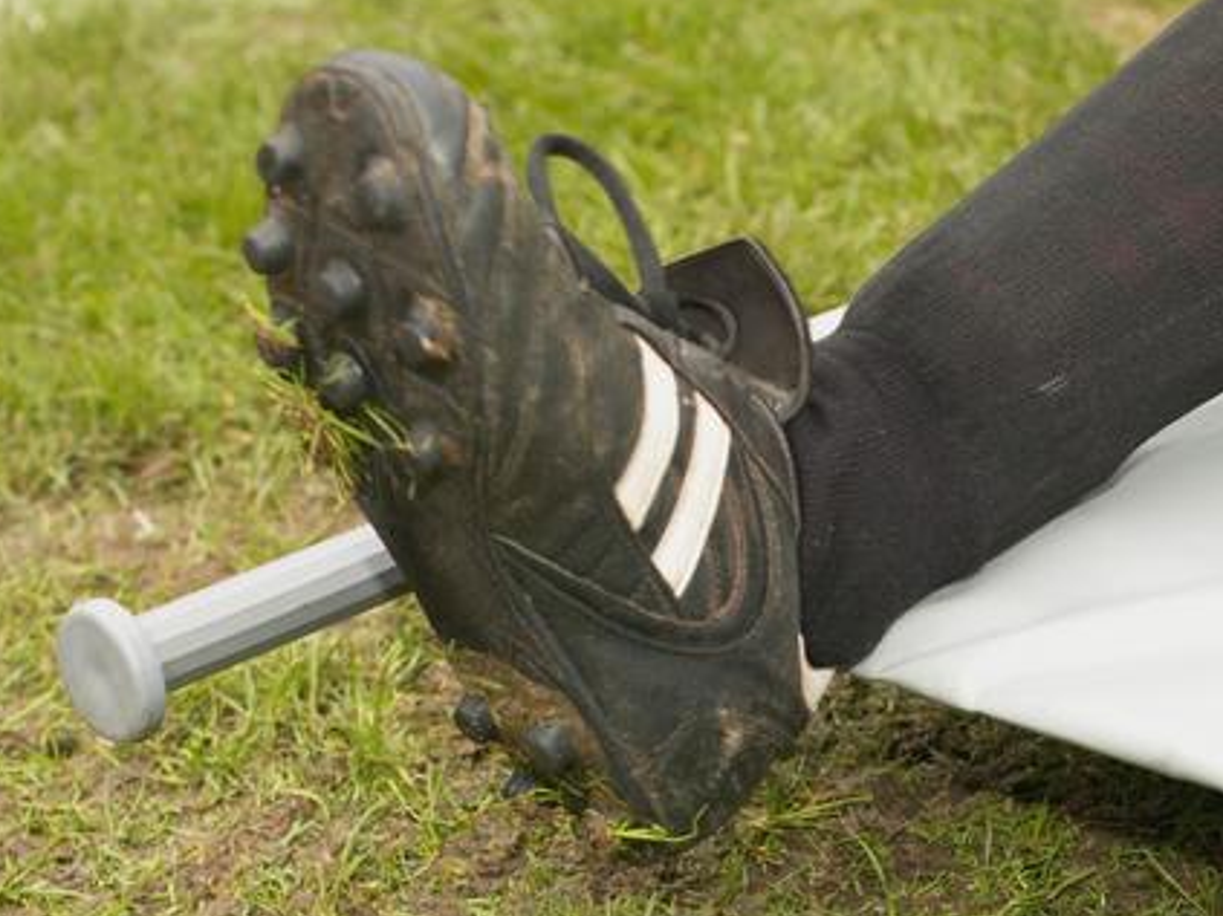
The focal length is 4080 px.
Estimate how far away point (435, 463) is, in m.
1.29
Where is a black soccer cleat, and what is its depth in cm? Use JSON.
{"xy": [550, 440], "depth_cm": 129.1}
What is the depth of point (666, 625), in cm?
134.8
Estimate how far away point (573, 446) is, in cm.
129.5
